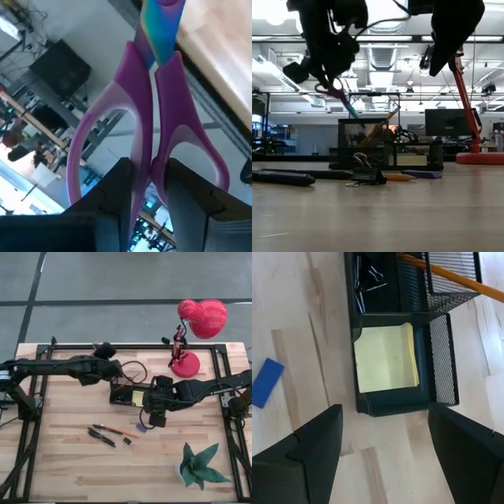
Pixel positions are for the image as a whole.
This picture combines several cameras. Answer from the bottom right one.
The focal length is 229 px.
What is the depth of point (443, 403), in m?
0.27
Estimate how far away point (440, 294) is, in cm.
20.0
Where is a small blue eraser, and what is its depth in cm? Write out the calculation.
Position in the image: (264, 383)
Endpoints: (253, 404), (276, 361)
Size in pixels = √((276 - 253)² + (404 - 361)²) = 49 px
True size ≈ 5.0 cm
Depth = focal length · true size / size in pixels = 229 · 5.0 / 49 = 23.4 cm
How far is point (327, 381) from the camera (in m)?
0.26
